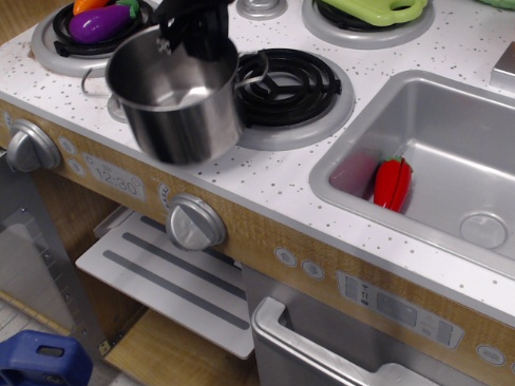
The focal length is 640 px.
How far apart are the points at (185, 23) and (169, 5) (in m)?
0.020
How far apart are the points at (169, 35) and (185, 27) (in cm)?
1.6
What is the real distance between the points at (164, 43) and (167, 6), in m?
0.026
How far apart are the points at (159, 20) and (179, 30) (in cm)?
2.2
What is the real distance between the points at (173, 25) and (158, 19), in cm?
2.4
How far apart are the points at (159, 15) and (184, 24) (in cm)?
2.6
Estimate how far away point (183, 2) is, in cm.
44.3
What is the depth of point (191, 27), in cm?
46.5
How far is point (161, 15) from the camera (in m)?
0.433
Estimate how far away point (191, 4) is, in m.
0.441
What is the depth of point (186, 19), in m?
0.461
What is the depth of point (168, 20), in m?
0.434
